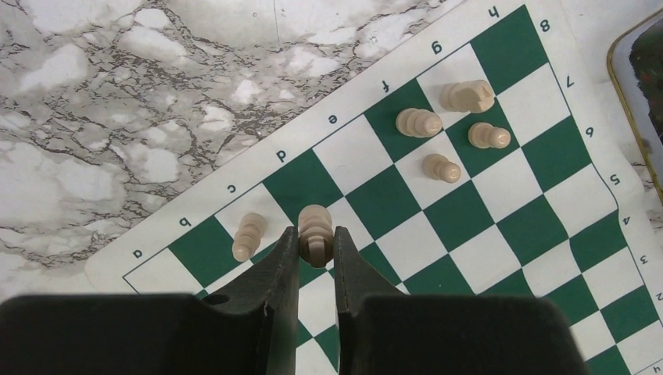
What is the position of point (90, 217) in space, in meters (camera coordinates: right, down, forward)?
(-0.151, 0.016, 0.207)

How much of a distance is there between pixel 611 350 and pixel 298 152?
0.936 feet

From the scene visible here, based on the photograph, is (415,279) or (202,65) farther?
(415,279)

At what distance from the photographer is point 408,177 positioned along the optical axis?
214 millimetres

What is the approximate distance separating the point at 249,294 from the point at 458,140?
6.84 inches

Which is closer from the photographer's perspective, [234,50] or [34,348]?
[34,348]

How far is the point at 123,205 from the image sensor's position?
206 mm

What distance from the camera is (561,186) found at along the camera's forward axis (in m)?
0.223

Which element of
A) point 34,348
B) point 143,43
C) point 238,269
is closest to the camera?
point 34,348

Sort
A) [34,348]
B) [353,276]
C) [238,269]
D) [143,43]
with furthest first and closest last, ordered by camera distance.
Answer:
[238,269] → [143,43] → [353,276] → [34,348]

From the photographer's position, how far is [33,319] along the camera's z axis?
0.107 feet

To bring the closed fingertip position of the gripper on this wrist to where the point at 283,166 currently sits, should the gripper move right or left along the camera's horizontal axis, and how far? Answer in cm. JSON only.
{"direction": "left", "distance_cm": 2.4}

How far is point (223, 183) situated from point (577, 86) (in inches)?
8.92

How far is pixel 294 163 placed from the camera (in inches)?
8.13

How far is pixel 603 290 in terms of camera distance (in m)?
0.247

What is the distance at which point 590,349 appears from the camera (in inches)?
10.23

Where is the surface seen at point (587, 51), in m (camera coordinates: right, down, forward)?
(0.154, -0.085, 0.203)

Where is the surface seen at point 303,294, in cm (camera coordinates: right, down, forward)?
(-2.1, 7.0, 22.9)

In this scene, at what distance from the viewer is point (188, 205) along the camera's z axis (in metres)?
0.208

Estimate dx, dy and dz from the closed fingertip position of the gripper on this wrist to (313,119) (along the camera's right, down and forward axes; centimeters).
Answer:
(-0.5, -6.2, 5.2)

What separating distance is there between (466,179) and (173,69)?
0.188m

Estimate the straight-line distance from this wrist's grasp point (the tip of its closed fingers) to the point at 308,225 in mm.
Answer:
8

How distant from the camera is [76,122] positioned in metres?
0.193

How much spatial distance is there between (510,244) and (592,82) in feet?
0.372

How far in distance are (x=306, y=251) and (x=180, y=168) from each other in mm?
109

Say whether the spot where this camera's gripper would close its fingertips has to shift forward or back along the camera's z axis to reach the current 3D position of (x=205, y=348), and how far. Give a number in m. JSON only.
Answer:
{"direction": "back", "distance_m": 0.108}

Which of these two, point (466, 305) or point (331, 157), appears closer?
point (466, 305)
